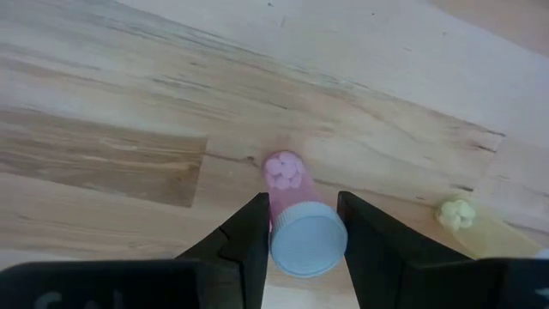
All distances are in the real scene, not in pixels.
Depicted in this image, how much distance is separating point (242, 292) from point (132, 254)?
11.9 centimetres

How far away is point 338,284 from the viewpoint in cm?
18.3

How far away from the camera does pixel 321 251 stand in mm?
88

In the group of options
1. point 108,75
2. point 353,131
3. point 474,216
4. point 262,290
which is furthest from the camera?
point 474,216

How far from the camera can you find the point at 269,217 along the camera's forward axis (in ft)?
0.310

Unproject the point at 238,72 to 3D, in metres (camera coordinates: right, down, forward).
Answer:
(-0.018, -0.039, 0.128)

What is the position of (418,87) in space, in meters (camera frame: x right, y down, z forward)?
(0.073, -0.036, 0.142)

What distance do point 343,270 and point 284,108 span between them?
0.114m

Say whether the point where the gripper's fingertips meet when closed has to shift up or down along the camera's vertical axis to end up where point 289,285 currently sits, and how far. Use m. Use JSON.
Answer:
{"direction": "down", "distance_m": 0.063}

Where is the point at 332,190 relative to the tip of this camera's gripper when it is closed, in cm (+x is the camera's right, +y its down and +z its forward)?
(2.1, 0.0, 4.7)

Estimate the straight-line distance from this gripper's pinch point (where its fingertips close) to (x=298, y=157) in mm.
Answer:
41

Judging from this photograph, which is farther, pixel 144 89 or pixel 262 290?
pixel 144 89

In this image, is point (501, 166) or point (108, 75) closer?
point (108, 75)

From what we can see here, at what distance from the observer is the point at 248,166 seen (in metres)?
0.145

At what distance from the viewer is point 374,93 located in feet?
0.460

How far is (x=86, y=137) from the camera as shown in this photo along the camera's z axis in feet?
0.421

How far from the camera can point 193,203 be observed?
0.484 feet

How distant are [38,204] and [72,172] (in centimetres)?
2.5

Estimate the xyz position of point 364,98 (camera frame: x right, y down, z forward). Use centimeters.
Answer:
(4.5, -3.0, 14.0)

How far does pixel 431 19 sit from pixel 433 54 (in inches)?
0.64

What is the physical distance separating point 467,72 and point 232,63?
0.394 feet

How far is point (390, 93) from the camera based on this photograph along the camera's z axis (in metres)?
0.141

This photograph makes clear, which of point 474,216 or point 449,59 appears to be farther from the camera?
point 474,216

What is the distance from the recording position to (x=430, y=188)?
0.166m

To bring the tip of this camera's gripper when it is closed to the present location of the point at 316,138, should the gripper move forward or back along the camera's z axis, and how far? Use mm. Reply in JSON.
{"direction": "forward", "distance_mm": 35}

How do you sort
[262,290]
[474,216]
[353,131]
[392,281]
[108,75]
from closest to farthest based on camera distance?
1. [392,281]
2. [262,290]
3. [108,75]
4. [353,131]
5. [474,216]

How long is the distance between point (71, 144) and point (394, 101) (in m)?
0.159
